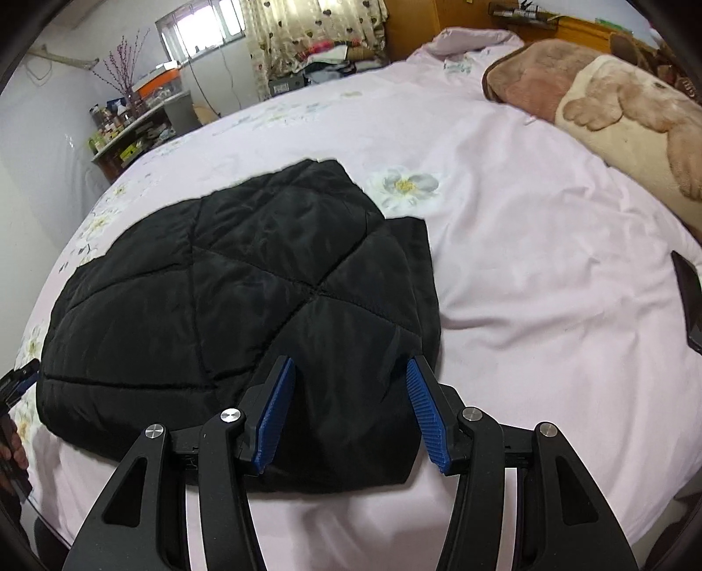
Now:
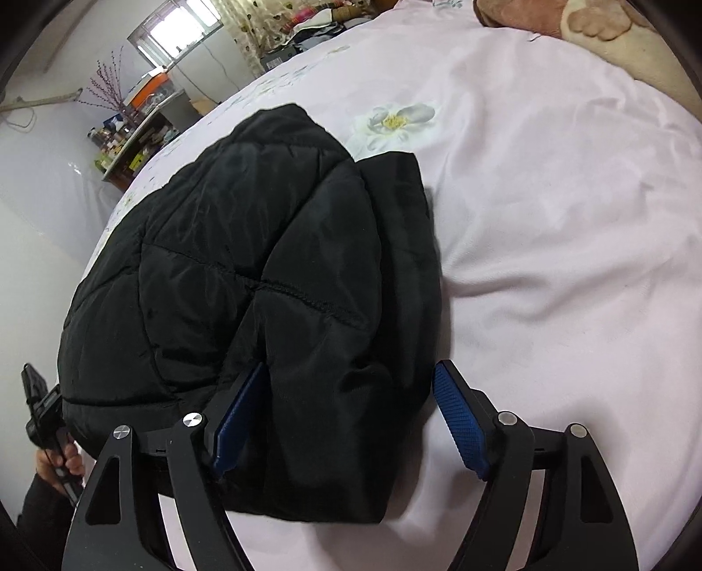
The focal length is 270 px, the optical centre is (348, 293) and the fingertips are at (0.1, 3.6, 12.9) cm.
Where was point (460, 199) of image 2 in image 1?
[455, 260]
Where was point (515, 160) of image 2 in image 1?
[496, 235]
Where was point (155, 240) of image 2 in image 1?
[212, 247]
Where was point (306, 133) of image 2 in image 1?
[352, 193]
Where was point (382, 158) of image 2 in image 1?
[402, 220]
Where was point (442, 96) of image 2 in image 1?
[446, 170]
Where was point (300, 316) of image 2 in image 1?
[351, 326]
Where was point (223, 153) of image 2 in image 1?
[281, 191]
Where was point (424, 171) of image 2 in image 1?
[430, 235]
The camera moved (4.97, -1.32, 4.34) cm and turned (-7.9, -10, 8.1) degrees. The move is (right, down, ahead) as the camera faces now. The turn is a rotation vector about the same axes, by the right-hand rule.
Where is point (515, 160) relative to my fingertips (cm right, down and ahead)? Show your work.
In image 1: (496, 235)
Lens distortion: too large to triangulate
Depth ≈ 14.2 cm
Right of the camera ≈ 11.4 cm
Down from the camera ≈ -9.1 cm
Offset = (right, down, depth) − fingertips = (11.4, -9.1, 14.2) − (0.1, 3.6, 12.9) = (11.3, -12.7, 1.3) cm
If I closed now, would that point be between the fingertips? no
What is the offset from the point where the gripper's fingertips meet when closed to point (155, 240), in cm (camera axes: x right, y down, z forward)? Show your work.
In image 1: (212, 247)
Lens distortion: too large to triangulate
Depth ≈ 13.7 cm
Right of the camera ≈ -12.4 cm
Down from the camera ≈ -3.4 cm
Offset = (right, down, depth) − fingertips = (-12.4, -3.4, 13.7) − (0.1, 3.6, 12.9) = (-12.5, -7.0, 0.8) cm
If I closed now, would that point be between the fingertips? no
